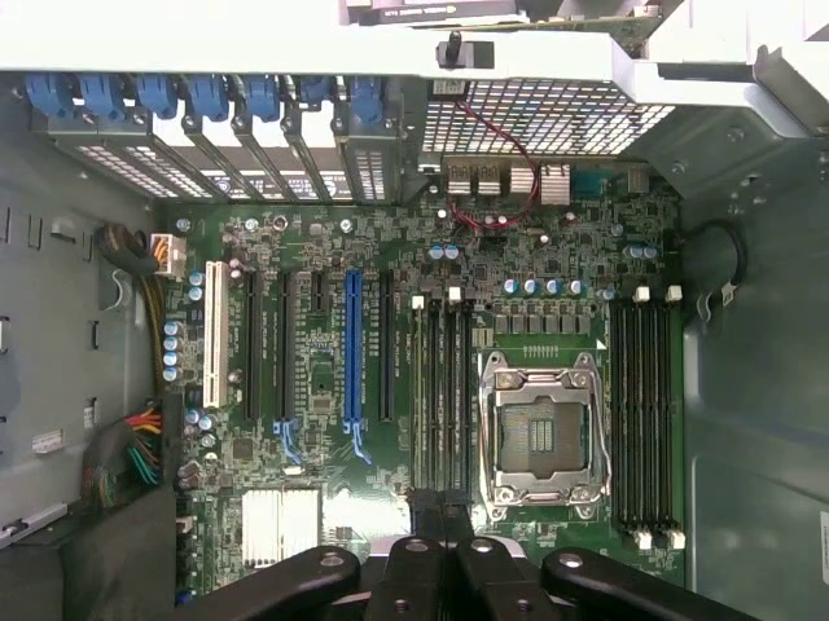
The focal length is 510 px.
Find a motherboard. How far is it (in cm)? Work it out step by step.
Pixel: (364, 356)
Edge pixels: (169, 387), (681, 376)
Apparent size = √((681 - 169)² + (387 - 376)²) = 512 px
Real size ≈ 31.7 cm
Distance from the camera = focal length × real size / apparent size = 510 × 31.7 / 512 = 31.6 cm
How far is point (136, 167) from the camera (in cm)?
24.6
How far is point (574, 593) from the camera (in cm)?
8.9
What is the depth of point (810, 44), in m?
0.18
